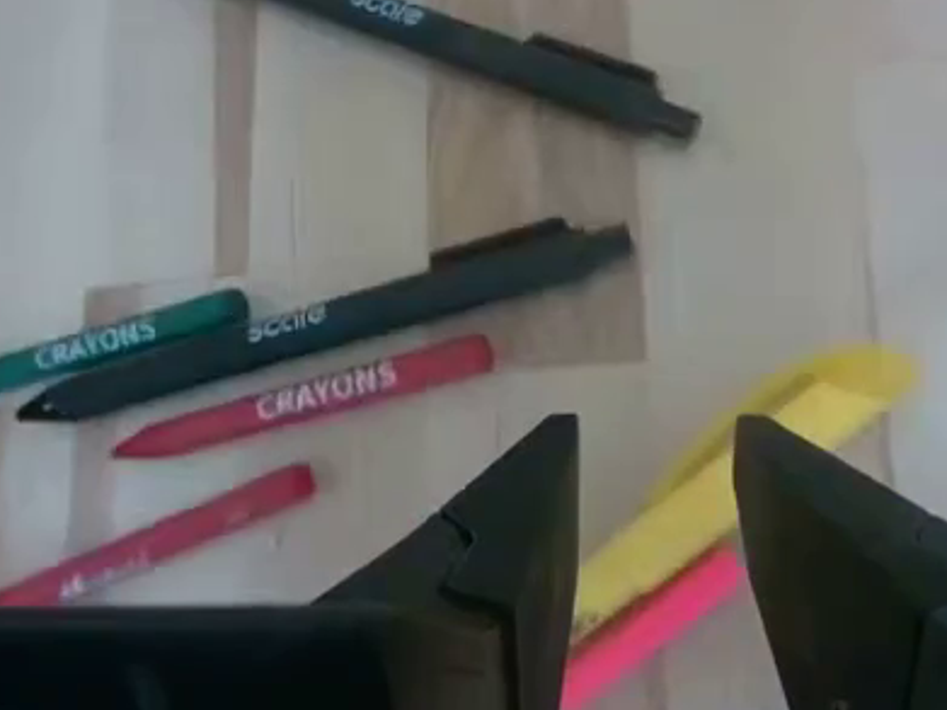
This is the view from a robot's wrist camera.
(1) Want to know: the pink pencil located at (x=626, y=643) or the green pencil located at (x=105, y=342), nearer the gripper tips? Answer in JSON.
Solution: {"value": "pink pencil"}
